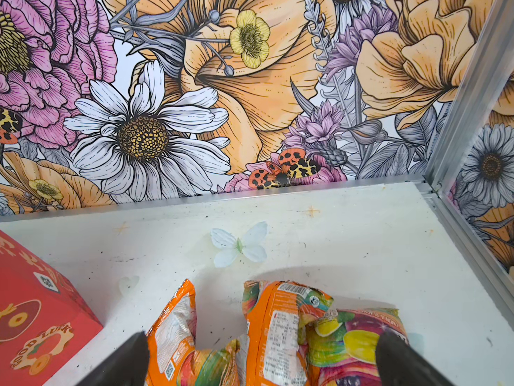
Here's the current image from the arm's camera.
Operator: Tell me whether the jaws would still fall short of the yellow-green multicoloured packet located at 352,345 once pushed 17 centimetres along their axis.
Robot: No
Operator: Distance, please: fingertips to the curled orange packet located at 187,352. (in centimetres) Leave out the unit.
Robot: 16.3
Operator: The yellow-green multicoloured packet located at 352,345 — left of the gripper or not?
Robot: No
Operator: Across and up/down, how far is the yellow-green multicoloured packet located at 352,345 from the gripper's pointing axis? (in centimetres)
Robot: right: 9.3, down: 13.4
